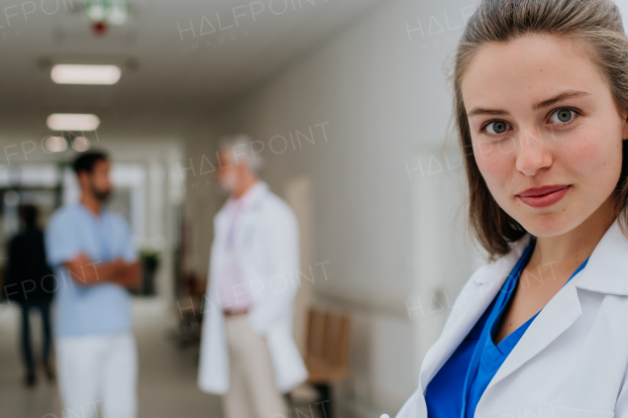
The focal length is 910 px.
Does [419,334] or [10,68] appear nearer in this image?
[419,334]

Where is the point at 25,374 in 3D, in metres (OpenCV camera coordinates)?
(-2.99, 1.74, 9.80)

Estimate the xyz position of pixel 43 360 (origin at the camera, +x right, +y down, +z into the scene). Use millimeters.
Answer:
(-2814, 1586, 9809)

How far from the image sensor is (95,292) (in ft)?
15.5

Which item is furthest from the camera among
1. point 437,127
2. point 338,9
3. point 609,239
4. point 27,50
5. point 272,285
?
point 27,50

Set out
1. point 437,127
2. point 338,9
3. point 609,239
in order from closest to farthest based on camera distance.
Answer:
point 609,239, point 437,127, point 338,9

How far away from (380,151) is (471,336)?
5.43 meters

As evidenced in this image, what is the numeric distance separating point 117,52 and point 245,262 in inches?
183

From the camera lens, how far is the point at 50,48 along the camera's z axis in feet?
28.1

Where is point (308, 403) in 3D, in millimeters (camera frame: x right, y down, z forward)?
(-41, 1629, 7622)

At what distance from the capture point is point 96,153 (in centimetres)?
491

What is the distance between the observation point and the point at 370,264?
7122 millimetres

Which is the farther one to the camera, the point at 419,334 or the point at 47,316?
the point at 47,316

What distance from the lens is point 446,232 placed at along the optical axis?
6318 millimetres

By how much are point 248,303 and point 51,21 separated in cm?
388

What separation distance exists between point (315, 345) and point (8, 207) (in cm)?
1989

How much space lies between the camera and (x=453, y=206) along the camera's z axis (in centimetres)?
620

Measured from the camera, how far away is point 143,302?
20995 millimetres

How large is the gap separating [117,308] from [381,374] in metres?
2.70

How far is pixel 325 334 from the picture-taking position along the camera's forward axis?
747 centimetres

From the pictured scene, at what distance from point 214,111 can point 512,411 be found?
1275 centimetres

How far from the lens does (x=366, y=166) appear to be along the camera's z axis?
277 inches

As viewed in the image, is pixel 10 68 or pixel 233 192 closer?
pixel 233 192
